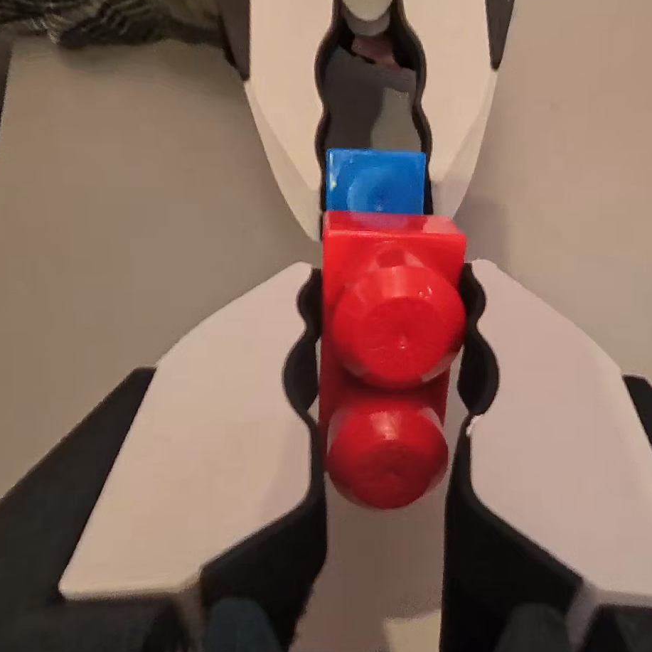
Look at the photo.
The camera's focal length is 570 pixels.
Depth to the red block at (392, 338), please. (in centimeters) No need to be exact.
around 11 cm
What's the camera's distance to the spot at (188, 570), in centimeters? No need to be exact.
around 7 cm
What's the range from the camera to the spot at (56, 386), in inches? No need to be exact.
around 13 in
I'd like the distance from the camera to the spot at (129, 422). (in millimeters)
around 87 mm
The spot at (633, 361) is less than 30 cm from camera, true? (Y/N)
Y
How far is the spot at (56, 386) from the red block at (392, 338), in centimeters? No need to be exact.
around 28 cm
